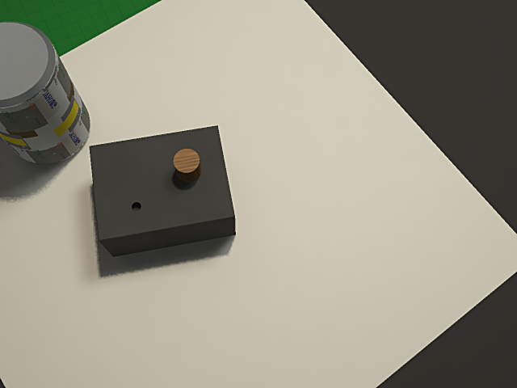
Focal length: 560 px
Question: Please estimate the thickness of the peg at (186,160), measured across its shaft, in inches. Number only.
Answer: 0.8

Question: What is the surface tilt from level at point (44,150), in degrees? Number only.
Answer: 90

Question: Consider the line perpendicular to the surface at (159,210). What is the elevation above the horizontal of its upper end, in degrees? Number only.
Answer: 90

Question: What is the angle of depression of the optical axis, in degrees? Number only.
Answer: 70

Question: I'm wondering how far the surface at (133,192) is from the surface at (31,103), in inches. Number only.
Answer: 3.9

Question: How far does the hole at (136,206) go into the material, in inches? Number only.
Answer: 0.3

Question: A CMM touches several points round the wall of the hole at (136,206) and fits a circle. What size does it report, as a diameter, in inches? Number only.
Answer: 0.3

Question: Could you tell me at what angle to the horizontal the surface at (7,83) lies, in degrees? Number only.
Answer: 0

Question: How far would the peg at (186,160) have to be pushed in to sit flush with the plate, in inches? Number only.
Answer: 0.8

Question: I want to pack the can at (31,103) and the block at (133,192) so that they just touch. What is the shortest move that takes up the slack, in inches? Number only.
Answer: 1.1

